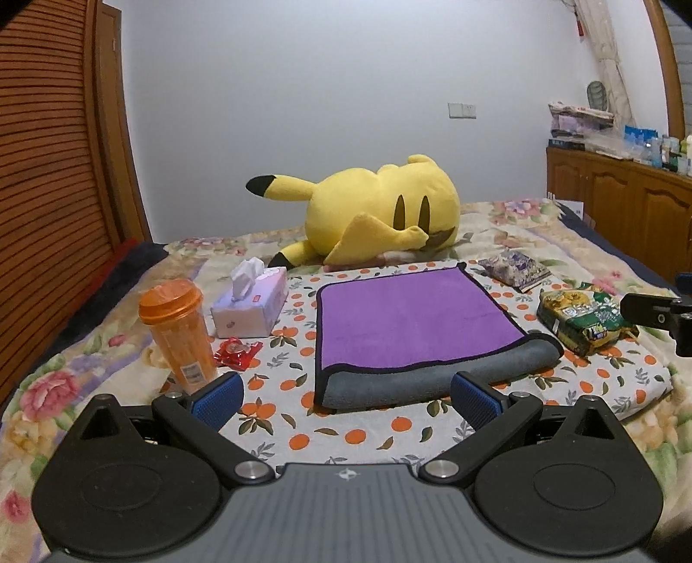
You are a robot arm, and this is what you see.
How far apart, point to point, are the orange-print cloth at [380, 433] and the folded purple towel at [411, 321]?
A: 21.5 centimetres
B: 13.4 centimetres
A: 21.5 centimetres
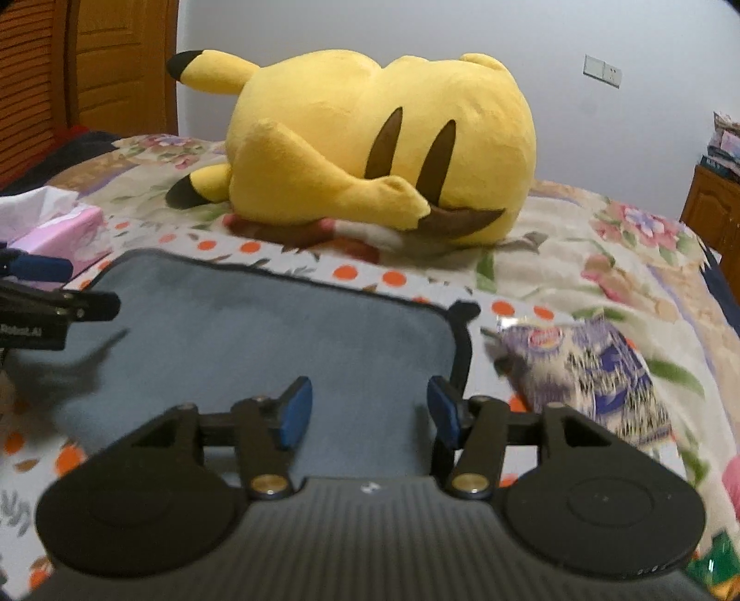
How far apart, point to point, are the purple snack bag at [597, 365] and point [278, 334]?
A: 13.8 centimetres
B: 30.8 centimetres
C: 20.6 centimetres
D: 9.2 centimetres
C: 20.6 centimetres
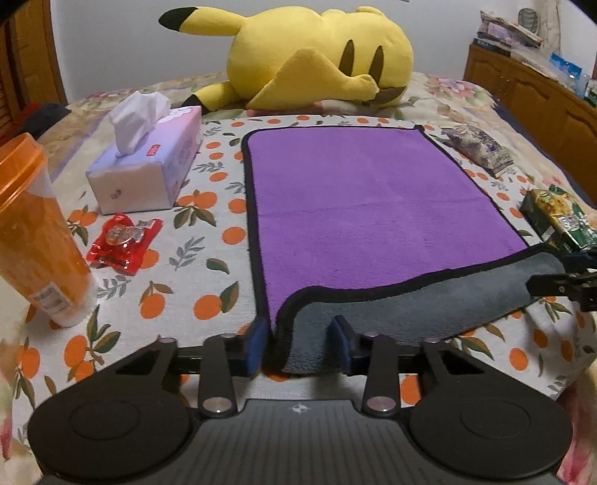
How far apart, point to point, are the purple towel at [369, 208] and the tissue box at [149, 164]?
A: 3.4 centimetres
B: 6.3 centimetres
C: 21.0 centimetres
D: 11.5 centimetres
C: 21.0 centimetres
